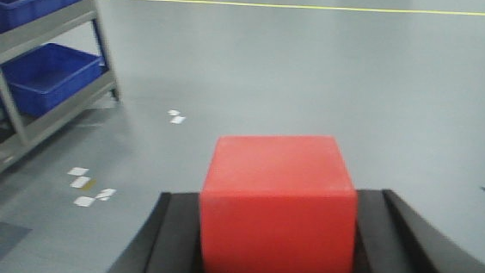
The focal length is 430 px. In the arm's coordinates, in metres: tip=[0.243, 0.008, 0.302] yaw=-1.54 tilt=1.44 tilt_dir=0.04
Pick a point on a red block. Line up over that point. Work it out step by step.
Red block: at (279, 196)
Where the gripper would land: (275, 211)
Gap right in the picture ≈ 0.002 m
Gap up in the picture ≈ -0.022 m (as if seen from straight overhead; perspective puts the point's pixel above the landing spot)
Picture right, in the arm's axes = (cos(yaw), sin(yaw)) = (cos(-1.54), sin(-1.54)) = (0.031, -1.000)
Picture up, in the arm's axes = (-sin(yaw), cos(yaw)) = (1.000, 0.031)
Move = gap right × picture right + gap up × picture up = 0.002 × (0.031, -1.000) + (-0.022) × (1.000, 0.031) = (-0.022, -0.003) m
Target = tip + move = (0.243, 0.008) + (-0.022, -0.003) = (0.221, 0.005) m
Length of the move = √((-0.022)² + (-0.003)²) = 0.022 m
Lined up already (within 0.02 m)? 0.022 ≥ 0.02, so no
